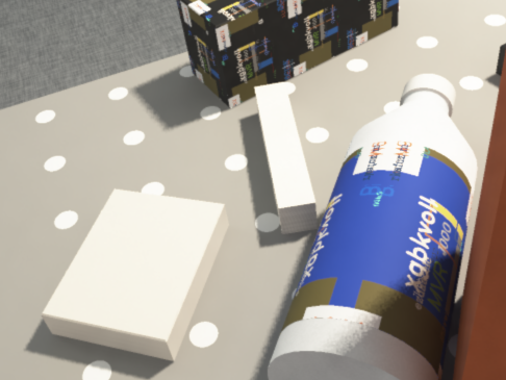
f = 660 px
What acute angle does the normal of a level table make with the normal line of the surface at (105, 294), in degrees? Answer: roughly 0 degrees
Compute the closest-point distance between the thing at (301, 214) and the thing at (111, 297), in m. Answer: roughly 0.029 metres
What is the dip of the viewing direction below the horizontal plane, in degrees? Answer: roughly 46 degrees
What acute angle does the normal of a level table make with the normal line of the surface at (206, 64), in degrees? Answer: roughly 90 degrees
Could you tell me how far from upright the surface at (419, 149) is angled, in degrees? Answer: roughly 79 degrees
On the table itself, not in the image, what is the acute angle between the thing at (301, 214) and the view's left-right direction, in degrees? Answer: roughly 83 degrees
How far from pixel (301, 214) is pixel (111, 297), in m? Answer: roughly 0.111 metres
